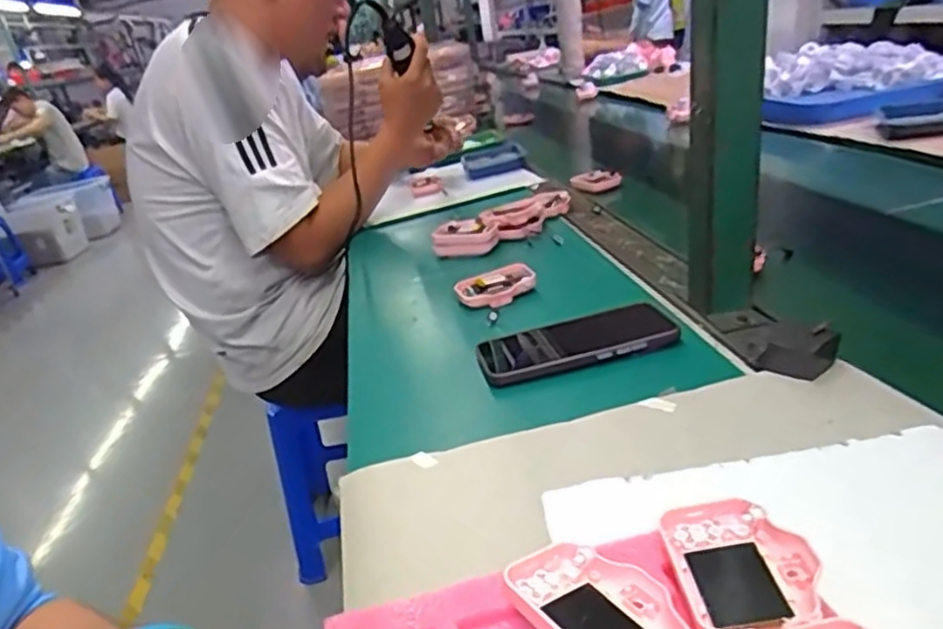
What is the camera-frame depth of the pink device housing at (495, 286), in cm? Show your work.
Edges: (458, 301), (536, 276)
True size parallel to the image plane ≈ 8.8 cm
Size in the image = √((536 − 458)² + (301 − 276)²) = 82 px
Focal length ≈ 690 px
Depth = focal length × true size ÷ size in the image = 690 × 8.8 ÷ 82 = 74.0 cm
